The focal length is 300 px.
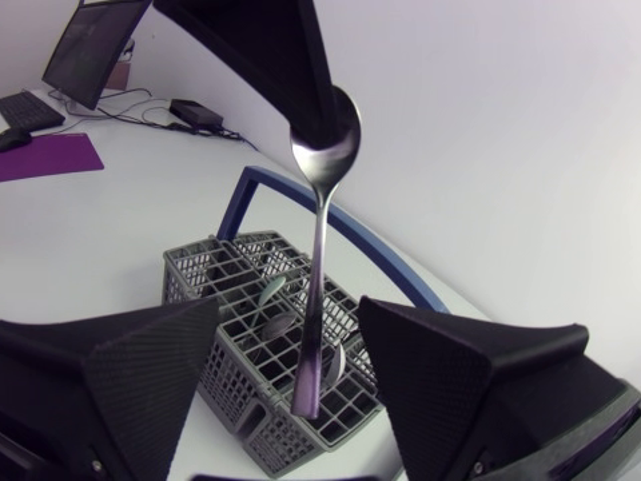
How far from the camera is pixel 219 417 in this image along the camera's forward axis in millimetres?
252

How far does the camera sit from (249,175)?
257 millimetres

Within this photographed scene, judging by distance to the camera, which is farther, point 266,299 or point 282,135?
point 282,135

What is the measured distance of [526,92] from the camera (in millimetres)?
520

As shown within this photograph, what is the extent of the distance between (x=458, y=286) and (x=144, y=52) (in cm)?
208.3

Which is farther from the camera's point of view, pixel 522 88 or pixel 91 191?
pixel 522 88

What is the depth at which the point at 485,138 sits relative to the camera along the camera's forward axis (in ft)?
2.002

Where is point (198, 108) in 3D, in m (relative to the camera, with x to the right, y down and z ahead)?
(-0.461, -0.504, 1.018)

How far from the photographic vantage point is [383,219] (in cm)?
80.7

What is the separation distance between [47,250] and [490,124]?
34.76 inches

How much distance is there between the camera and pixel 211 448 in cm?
22.4

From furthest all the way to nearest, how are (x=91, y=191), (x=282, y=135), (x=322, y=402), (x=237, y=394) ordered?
(x=282, y=135), (x=91, y=191), (x=237, y=394), (x=322, y=402)

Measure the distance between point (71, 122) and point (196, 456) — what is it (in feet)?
3.118

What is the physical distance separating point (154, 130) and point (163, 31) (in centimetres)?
103.1

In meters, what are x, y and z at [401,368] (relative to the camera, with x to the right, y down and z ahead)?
(0.023, 0.036, 0.079)

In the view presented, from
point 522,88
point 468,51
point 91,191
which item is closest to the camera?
point 91,191

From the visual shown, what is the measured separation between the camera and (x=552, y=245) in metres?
0.561

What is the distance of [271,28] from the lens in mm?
79

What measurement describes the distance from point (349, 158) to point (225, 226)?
0.673ft

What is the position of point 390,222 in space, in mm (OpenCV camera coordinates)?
(187, -47, 797)

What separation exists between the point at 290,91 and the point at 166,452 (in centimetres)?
12.3

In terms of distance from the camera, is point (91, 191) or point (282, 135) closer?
point (91, 191)

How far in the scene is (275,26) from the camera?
78 mm
